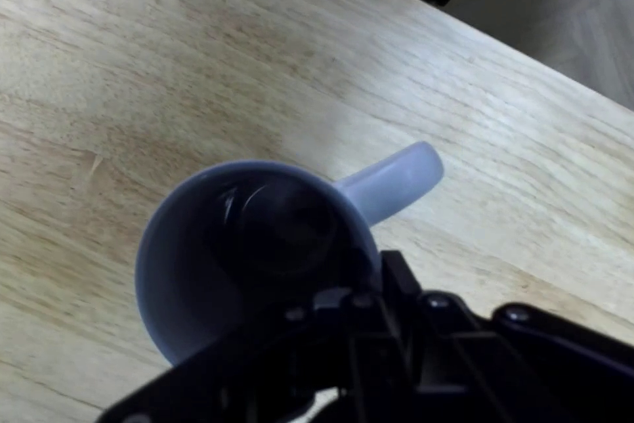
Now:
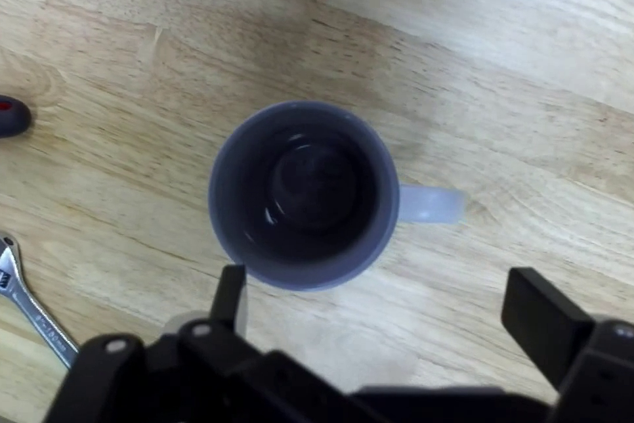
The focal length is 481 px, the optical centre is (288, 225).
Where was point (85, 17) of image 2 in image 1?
[13, 135]
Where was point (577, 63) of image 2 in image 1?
[504, 233]
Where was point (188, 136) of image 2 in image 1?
[120, 273]
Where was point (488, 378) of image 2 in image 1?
out of view
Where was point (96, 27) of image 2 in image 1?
[24, 147]
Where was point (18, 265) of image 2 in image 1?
out of view
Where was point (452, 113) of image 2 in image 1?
hidden
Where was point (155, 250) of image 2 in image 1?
[67, 398]
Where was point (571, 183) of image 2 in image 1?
hidden
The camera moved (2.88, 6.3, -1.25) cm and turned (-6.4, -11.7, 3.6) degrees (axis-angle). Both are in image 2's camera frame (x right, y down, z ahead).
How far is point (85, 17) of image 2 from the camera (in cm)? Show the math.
In image 1: (13, 135)
Lens distortion: small
With the camera's turn undone = (13, 135) rotated by (6.4, 11.7, -3.6) degrees = (120, 102)
Parallax in y = 102 - 17 = 85 px
Pixels from centre = 102 - 225 = -123 px
Depth = (focal length · move down - pixels from centre · move ahead) / parallax = (481 · 6.3 - (-123) · (-1.25)) / 85 = (3030.3 - 153.75) / 85 = 2876.55 / 85 = 33.8 cm
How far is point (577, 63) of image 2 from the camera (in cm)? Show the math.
In image 1: (504, 233)
Lens distortion: small
With the camera's turn undone = (504, 233) rotated by (6.4, 11.7, -3.6) degrees = (636, 158)
Parallax in y = 158 - 63 = 95 px
Pixels from centre = 158 - 225 = -67 px
Depth = (focal length · move down - pixels from centre · move ahead) / parallax = (481 · 6.3 - (-67) · (-1.25)) / 95 = (3030.3 - 83.75) / 95 = 2946.55 / 95 = 31.0 cm
